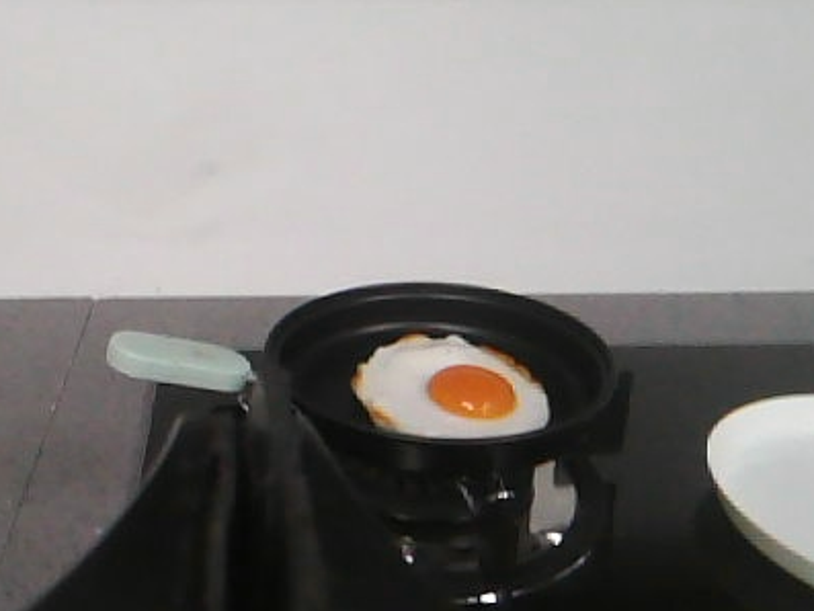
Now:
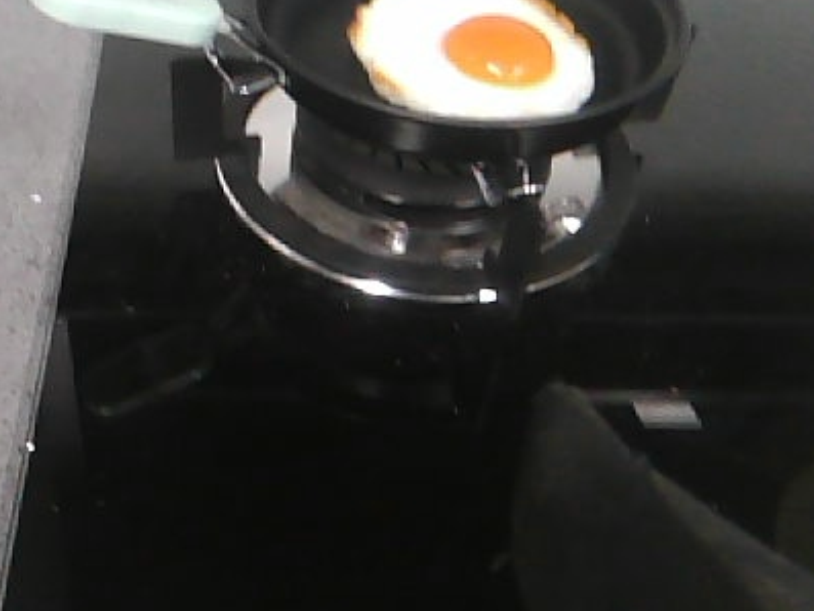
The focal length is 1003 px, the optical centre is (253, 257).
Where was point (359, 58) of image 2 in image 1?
[361, 400]
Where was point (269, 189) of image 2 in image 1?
hidden
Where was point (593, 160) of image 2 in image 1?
[570, 488]
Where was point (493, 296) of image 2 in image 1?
[492, 598]
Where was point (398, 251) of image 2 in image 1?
[408, 562]
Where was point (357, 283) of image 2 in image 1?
hidden
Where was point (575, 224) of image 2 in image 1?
[557, 537]
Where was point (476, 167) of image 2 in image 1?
[460, 482]
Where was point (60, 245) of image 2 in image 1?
hidden
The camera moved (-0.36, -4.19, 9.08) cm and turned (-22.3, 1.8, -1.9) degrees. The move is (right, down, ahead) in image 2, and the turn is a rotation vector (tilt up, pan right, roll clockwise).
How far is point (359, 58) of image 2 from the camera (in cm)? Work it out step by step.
In image 1: (361, 400)
Lens distortion: small
Corrected for the turn = (361, 400) rotated by (22.3, -1.8, 1.9) degrees = (332, 7)
Shift in y = 7 − 58 = -51 px
Pixels from centre = 7 − 257 = -250 px
Depth = (focal length × move down − pixels from centre × move ahead) / shift = (1003 × (-4.19) − (-250) × 9.08) / (-51) = (-4202.57 − (-2270)) / (-51) = -1932.57 / (-51) = 37.9 cm
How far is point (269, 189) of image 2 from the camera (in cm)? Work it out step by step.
In image 1: hidden, so can't triangulate
Estimated depth ≈ 40.9 cm
